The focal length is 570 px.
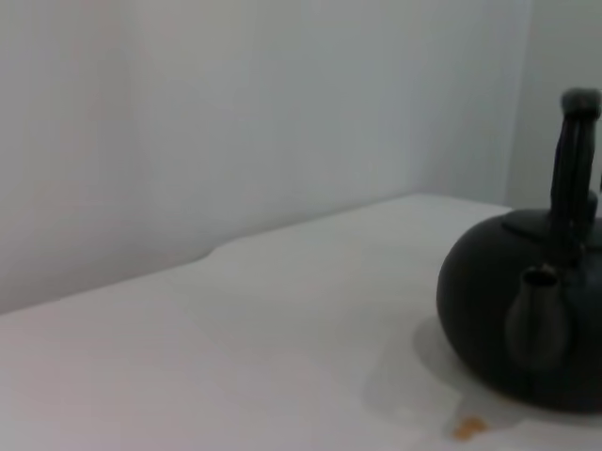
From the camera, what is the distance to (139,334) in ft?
1.38

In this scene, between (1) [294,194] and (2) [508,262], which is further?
(1) [294,194]

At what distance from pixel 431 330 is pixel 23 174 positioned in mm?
326

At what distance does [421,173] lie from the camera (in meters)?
0.80

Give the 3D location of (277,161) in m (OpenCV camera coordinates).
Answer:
(-0.018, -0.072, 0.610)

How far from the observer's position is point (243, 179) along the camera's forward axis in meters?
0.58

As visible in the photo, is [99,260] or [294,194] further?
[294,194]

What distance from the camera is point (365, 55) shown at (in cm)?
66.1

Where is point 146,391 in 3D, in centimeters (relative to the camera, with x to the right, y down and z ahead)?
(-9.1, 10.1, 35.5)

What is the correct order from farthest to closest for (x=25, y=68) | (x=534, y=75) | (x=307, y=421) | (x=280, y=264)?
(x=534, y=75), (x=280, y=264), (x=25, y=68), (x=307, y=421)

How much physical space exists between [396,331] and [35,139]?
30.5 centimetres

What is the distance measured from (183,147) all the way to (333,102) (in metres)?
0.20

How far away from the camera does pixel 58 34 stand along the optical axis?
1.382 feet

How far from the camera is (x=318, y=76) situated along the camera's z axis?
61.9 cm

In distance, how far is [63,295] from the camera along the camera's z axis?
0.48 metres

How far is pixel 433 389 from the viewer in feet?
1.18

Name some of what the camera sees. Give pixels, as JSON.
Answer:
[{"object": "teapot", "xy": [528, 318]}]

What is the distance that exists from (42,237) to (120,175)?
8.0cm
